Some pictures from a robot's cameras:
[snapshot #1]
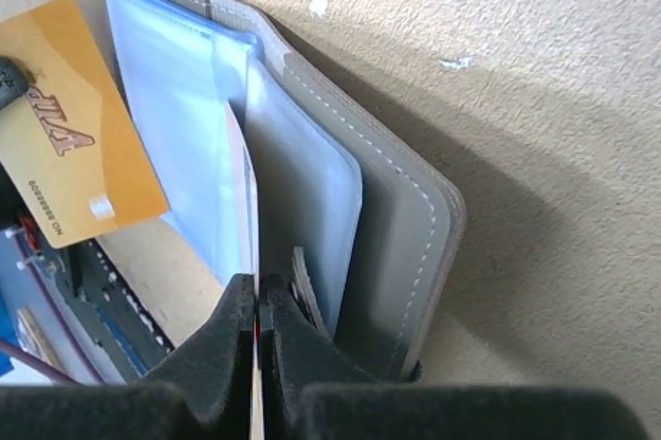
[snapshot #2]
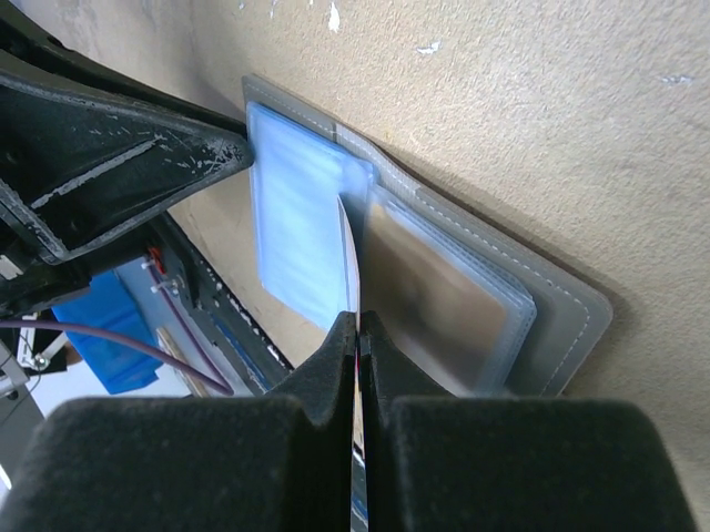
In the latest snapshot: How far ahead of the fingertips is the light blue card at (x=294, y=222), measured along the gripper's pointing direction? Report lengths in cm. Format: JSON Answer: {"answer_cm": 4.9}
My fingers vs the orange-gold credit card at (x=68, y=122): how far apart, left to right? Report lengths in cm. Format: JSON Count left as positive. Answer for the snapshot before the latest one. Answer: {"left_cm": 7.0}
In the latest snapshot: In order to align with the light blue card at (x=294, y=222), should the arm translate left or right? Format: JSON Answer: {"answer": "left"}
